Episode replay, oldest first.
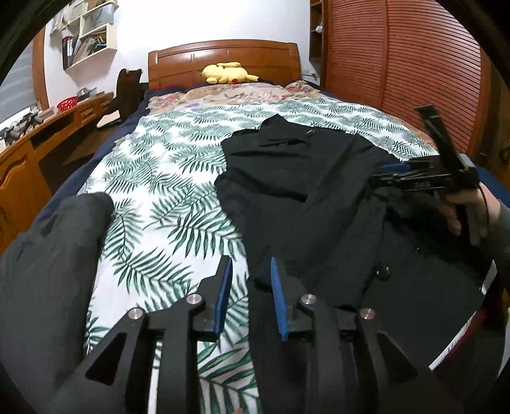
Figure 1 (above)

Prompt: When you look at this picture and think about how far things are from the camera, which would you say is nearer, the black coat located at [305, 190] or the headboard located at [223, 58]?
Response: the black coat

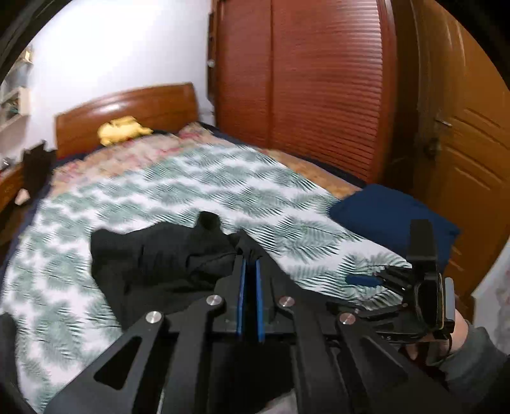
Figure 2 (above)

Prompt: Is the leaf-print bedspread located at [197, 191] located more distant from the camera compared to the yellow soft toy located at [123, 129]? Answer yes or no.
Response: no

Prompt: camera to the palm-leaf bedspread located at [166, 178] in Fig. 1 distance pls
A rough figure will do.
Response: 14 in

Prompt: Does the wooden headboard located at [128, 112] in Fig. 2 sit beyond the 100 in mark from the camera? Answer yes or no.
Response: no

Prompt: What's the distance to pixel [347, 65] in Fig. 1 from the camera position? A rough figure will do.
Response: 43 in

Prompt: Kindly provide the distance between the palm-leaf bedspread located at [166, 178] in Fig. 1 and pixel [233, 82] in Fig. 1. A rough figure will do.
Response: 56 in

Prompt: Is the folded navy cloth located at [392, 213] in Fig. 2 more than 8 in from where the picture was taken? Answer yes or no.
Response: yes

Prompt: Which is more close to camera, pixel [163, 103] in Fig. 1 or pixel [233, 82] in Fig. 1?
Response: pixel [163, 103] in Fig. 1

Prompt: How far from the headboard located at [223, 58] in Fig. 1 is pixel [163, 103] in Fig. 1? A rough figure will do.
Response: 30 in

